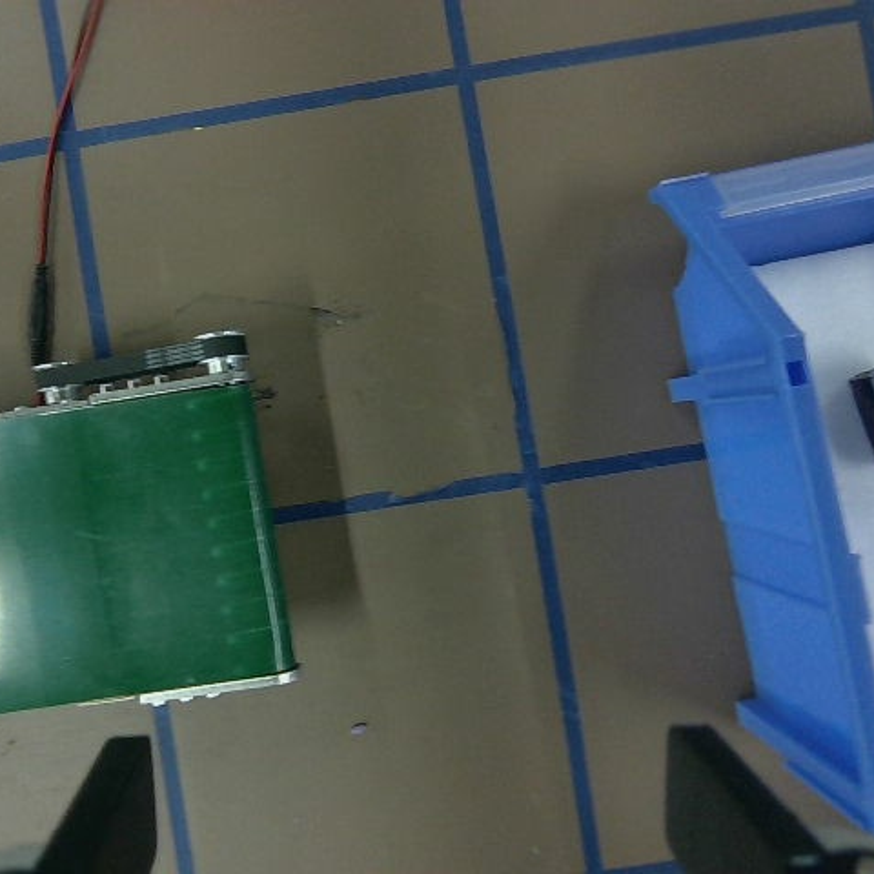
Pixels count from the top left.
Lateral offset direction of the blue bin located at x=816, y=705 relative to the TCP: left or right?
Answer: Right
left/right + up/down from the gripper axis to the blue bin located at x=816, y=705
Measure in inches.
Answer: Right by 8.6 inches, then down by 3.7 inches
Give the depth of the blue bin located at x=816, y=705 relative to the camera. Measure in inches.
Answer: About 16.0 inches
